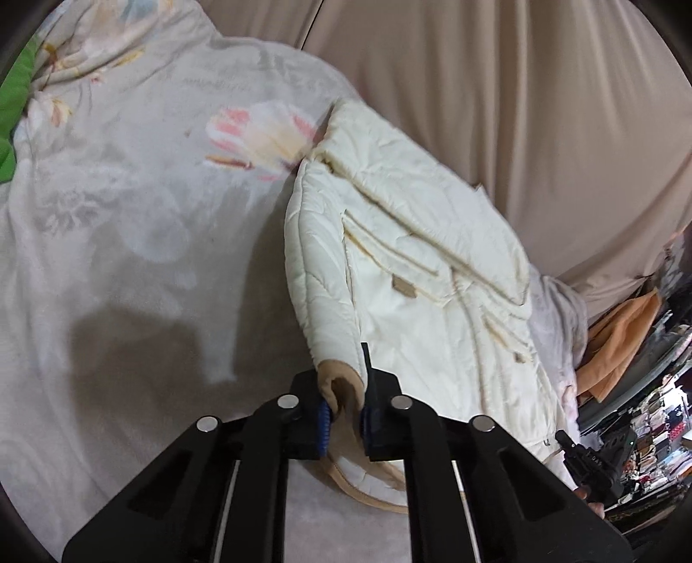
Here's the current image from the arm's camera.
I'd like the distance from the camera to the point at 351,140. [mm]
323mm

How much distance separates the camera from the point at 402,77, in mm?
392mm

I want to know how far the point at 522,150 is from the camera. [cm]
42.7cm

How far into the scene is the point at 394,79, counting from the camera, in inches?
15.7in

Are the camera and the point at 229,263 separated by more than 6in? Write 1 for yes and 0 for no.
1

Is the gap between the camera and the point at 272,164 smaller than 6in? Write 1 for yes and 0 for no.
0

